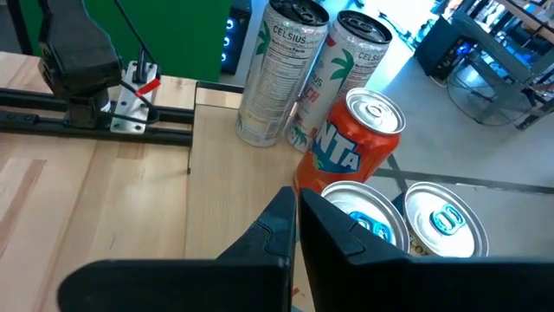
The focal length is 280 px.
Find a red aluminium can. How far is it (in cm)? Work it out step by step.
Position in the image: (357, 139)
Opposite edges: (318, 130), (378, 165)
Apparent size = sqrt((378 - 318)^2 + (165 - 130)^2) = 69 px
Physical size ≈ 5.9 cm
Depth = focal length * physical size / apparent size = 280 * 5.9 / 69 = 23.9 cm
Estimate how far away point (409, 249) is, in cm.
13.9
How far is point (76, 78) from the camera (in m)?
0.349
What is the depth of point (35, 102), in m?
0.438
